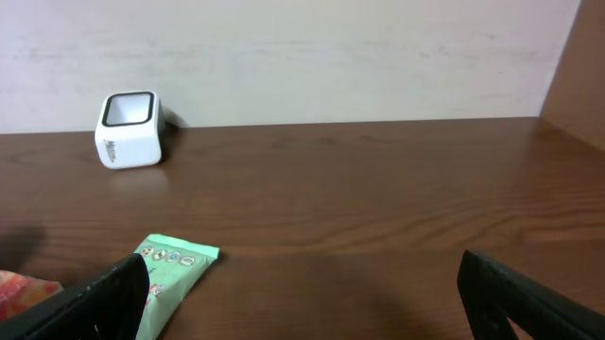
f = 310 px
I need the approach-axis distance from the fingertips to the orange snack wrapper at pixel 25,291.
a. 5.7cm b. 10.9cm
b
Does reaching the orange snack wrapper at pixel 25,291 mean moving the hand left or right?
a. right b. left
b
